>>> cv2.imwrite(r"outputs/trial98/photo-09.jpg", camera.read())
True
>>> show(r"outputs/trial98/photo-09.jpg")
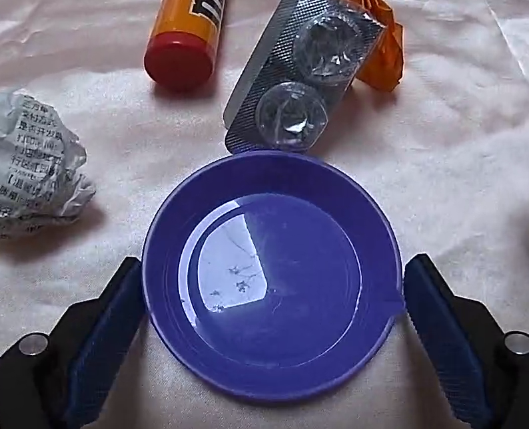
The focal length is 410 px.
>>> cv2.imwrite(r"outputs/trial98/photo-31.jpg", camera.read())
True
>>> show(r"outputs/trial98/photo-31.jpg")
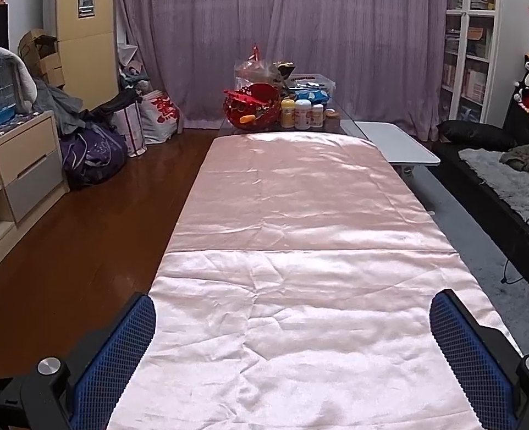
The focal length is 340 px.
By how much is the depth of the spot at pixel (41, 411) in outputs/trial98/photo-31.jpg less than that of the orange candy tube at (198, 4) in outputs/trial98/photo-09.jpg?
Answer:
9.3 cm.
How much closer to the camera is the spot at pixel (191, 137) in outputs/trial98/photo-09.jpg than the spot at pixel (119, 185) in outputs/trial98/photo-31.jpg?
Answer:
162.7 cm.
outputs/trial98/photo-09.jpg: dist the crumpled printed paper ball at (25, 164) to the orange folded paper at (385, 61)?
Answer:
~13.6 cm.
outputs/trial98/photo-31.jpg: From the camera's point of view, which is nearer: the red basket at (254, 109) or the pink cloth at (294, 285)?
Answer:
The pink cloth.
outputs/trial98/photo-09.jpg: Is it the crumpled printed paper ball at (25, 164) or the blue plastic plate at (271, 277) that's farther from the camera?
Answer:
The blue plastic plate.
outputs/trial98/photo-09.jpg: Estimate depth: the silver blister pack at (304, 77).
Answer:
~12.6 cm.
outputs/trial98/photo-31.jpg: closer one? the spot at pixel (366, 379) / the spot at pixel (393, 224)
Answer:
The spot at pixel (366, 379).
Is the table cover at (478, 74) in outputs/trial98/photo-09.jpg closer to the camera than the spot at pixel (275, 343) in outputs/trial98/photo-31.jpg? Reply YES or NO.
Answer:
YES.
